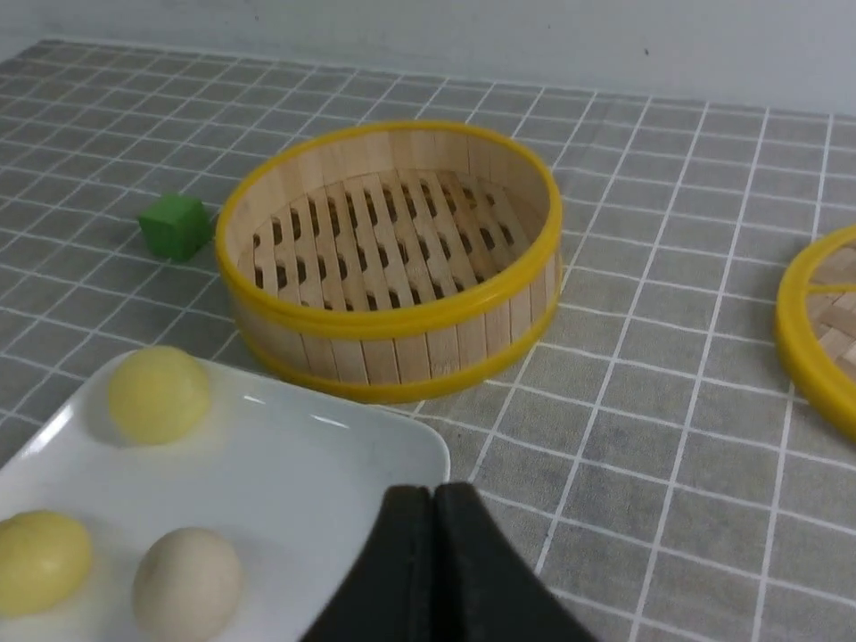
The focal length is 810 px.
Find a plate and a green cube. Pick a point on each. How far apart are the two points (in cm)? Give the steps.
Plate: pixel (278, 473), depth ≈ 44.1 cm
Green cube: pixel (176, 226), depth ≈ 59.0 cm
Gap across the image ≈ 18.3 cm
Depth gap = 59.0 - 44.1 = 14.9 cm
Straight-line distance = √(gap across the image² + depth gap²) = √(18.3² + 14.9²) = 23.6 cm
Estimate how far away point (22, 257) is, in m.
0.636
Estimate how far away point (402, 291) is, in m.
0.505
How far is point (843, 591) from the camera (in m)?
0.360
